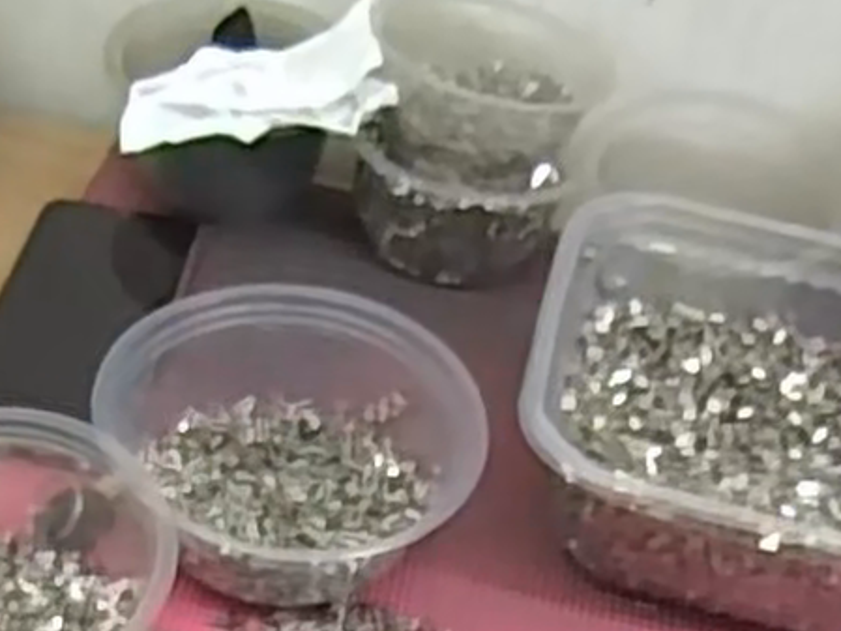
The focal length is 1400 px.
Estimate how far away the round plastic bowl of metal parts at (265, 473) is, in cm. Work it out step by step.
Edges: (93, 424), (490, 426)
True size ≈ 14.6 cm
Size in pixels = √((490 − 93)² + (426 − 424)²) = 397 px
Depth = focal length × true size / size in pixels = 1400 × 14.6 / 397 = 51.5 cm
